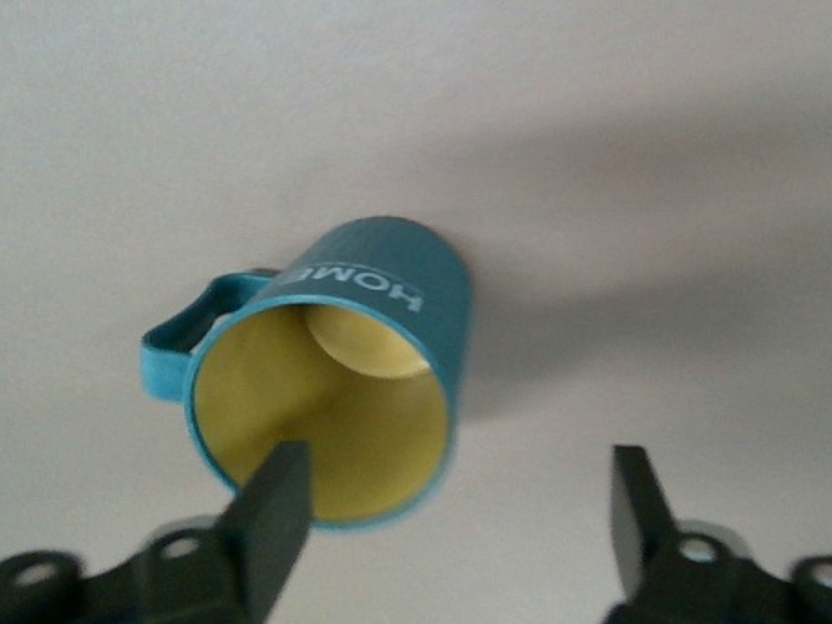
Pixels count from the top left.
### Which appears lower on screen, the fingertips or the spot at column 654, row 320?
the fingertips

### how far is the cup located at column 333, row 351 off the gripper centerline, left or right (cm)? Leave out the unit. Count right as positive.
-6.4

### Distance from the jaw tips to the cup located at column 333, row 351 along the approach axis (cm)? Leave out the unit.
13.2

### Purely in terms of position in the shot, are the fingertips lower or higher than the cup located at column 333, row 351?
lower

